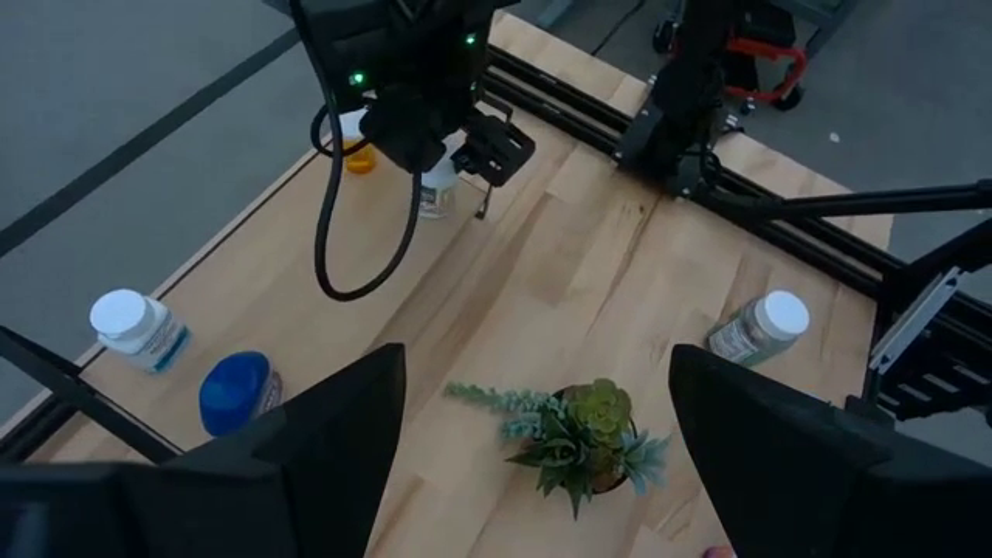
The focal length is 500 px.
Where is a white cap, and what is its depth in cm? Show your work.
Pixel: (780, 310)
Edges: (765, 298), (800, 333)
Span in pixels = √((800 - 765)² + (333 - 298)²) = 49 px
True span ≈ 4.9 cm
Distance from the camera = focal length × true span / span in pixels = 500 × 4.9 / 49 = 50.0 cm
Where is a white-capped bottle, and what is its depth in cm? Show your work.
Pixel: (143, 332)
Edges: (96, 302), (179, 354)
Span in pixels = √((179 - 96)² + (354 - 302)²) = 98 px
True span ≈ 8.2 cm
Distance from the camera = focal length × true span / span in pixels = 500 × 8.2 / 98 = 41.8 cm
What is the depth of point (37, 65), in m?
1.62
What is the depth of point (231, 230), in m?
0.53
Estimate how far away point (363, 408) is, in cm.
8.0
